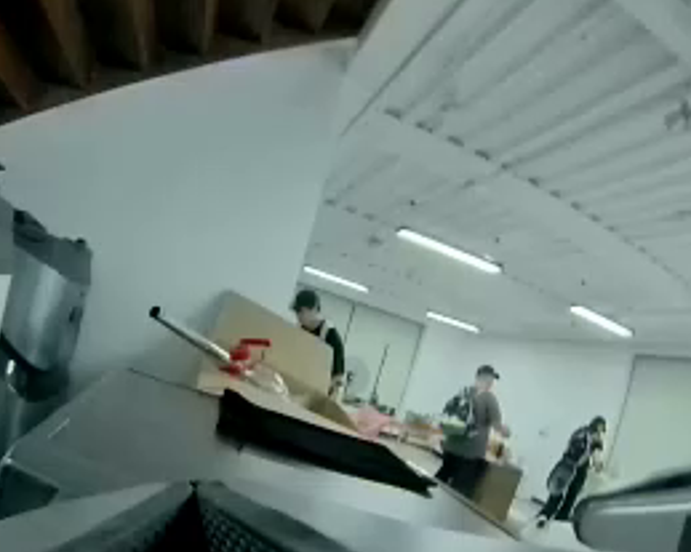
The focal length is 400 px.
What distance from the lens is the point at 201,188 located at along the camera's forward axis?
1.621 m

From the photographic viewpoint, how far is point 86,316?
1394mm

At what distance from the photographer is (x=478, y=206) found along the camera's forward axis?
3621 mm

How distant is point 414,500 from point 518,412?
223.33 inches

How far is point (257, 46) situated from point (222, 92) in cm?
26.6

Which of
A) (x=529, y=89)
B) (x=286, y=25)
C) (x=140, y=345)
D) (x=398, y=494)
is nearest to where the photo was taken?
(x=398, y=494)

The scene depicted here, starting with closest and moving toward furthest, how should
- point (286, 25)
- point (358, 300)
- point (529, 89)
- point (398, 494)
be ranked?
point (398, 494) → point (286, 25) → point (529, 89) → point (358, 300)

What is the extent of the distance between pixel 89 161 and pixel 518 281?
16.184 feet

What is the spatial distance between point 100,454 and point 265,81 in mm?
1824

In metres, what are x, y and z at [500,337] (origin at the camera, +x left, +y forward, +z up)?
(-2.219, 5.983, -0.845)

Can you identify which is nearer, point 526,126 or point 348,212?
point 526,126

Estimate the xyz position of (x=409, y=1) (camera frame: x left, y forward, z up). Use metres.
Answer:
(-0.326, 1.542, 1.097)

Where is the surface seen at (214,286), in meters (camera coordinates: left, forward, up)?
(0.543, 1.647, -0.045)

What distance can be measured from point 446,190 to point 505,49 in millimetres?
1606

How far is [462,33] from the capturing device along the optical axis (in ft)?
5.850

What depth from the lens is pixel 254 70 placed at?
1731 mm

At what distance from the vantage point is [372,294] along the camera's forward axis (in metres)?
5.262

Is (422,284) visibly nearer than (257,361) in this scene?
No

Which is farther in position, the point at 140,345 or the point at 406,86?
the point at 406,86

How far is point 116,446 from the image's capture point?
1.036 feet

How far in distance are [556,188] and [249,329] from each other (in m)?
2.616

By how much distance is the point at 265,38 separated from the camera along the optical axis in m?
1.658

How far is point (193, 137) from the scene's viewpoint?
1604mm
